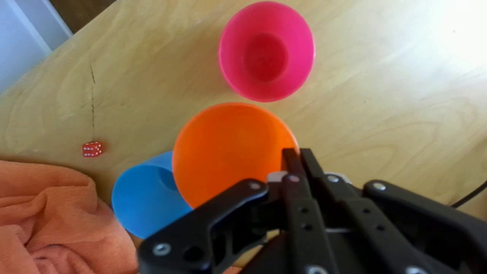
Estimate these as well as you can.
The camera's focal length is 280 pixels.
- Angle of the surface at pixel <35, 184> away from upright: 82°
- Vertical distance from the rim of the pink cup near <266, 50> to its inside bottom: 8.2 cm
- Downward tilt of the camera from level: 76°
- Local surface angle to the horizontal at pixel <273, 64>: 2°
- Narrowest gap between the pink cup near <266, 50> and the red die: 18.1 cm
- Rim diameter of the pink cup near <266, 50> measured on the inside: 7.1 cm
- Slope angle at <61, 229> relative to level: 21°
